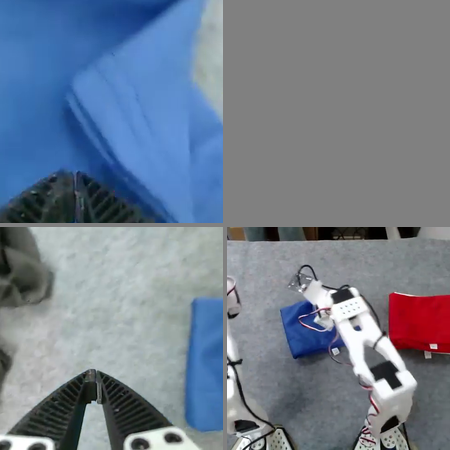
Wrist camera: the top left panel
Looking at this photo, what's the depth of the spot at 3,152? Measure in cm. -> 16.3 centimetres
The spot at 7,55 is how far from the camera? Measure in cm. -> 16.0 centimetres
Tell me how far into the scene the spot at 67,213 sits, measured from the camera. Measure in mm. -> 123 millimetres
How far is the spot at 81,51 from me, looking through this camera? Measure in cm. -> 16.8 centimetres
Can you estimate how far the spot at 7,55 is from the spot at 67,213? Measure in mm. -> 75 millimetres
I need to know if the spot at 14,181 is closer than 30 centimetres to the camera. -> yes
